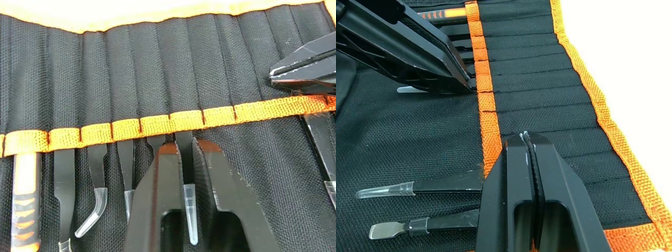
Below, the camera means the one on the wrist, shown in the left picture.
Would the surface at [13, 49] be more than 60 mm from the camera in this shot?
yes
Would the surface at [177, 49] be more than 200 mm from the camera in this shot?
no
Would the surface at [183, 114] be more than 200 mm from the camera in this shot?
no
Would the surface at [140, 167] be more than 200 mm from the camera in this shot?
no
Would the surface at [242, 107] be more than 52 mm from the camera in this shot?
yes
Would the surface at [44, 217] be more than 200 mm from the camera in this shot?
no
